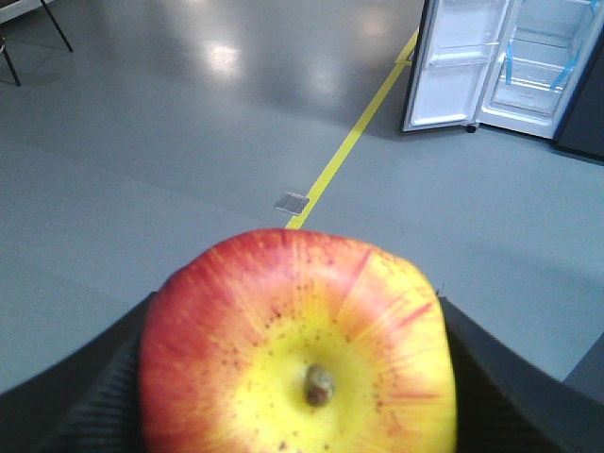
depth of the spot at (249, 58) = 2.9 m
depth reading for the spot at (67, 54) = 2.9 m
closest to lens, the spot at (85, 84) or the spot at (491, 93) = The spot at (491, 93)
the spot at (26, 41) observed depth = 3.0 m
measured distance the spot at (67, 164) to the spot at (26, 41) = 1.5 m
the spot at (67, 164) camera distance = 2.1 m
